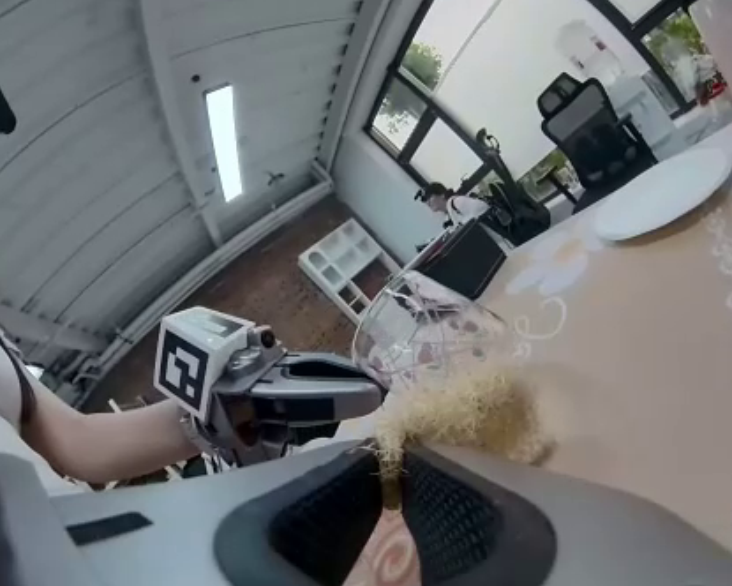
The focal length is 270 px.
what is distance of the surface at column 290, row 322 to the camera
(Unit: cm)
about 335.4 cm

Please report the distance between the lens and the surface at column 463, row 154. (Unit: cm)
about 260.1 cm

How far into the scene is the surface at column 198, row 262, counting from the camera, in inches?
about 129.1 in

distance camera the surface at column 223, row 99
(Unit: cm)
about 146.0 cm

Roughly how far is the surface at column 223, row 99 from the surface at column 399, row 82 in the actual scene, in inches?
about 76.4 in

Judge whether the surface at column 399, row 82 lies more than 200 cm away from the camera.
yep

